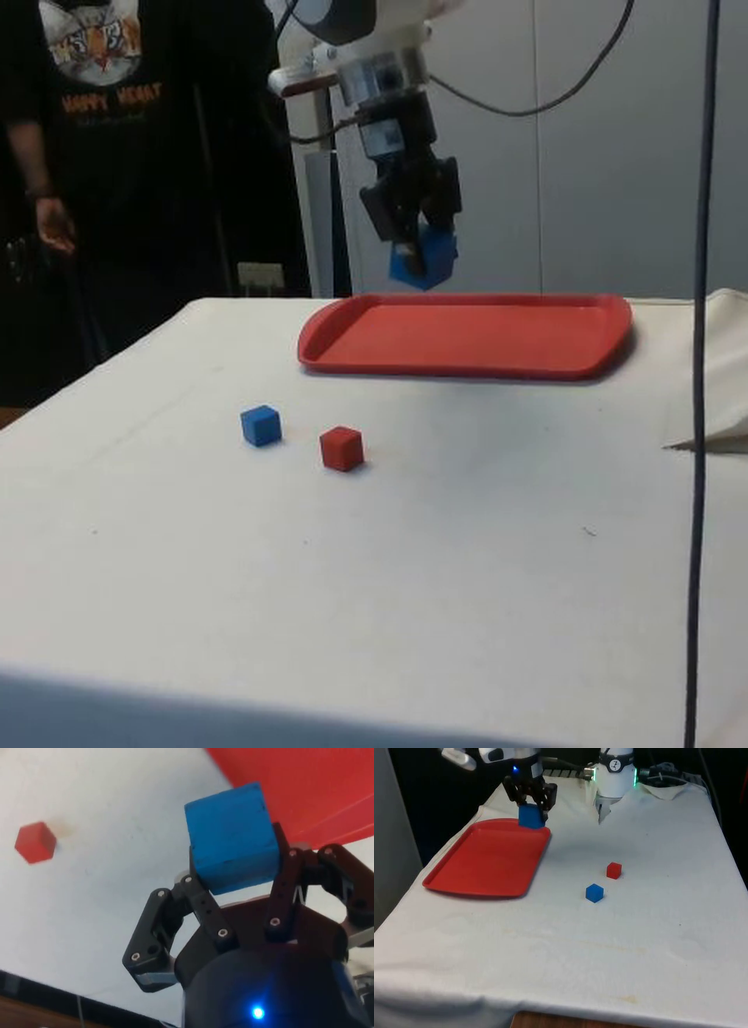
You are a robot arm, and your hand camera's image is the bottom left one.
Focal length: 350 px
| nearer the camera, the small red cube @ x=35, y=842 or the spot at x=85, y=851 | The small red cube @ x=35, y=842 |
| nearer the camera, the spot at x=92, y=993 or the spot at x=182, y=858 | The spot at x=182, y=858 |
| nearer the camera, the spot at x=13, y=979 or the spot at x=160, y=758 | The spot at x=160, y=758 |
| nearer the camera, the spot at x=75, y=911 or the spot at x=94, y=1004 | The spot at x=75, y=911 |
| measured distance the spot at x=94, y=1004 to the small red cube @ x=35, y=842 | 71.6 cm |
| the spot at x=92, y=993 / the spot at x=182, y=858 distance | 42.7 cm |
